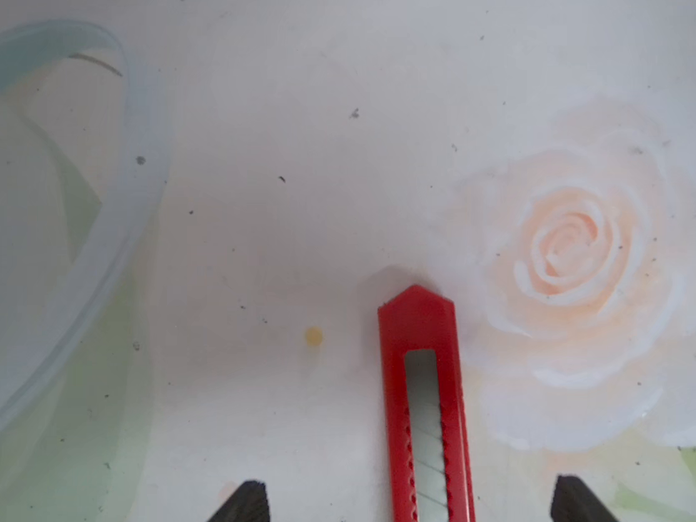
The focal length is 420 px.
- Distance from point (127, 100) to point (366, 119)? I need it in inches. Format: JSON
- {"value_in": 3}
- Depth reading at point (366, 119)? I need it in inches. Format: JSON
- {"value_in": 5}
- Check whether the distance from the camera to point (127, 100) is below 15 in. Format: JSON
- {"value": true}
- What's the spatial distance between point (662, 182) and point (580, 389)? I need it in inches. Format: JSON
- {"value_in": 3}
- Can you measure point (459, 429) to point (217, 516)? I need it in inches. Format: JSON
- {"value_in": 3}
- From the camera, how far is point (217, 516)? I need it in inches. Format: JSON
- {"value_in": 3}
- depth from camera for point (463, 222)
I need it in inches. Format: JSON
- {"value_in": 5}
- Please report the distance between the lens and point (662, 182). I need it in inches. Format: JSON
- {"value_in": 5}
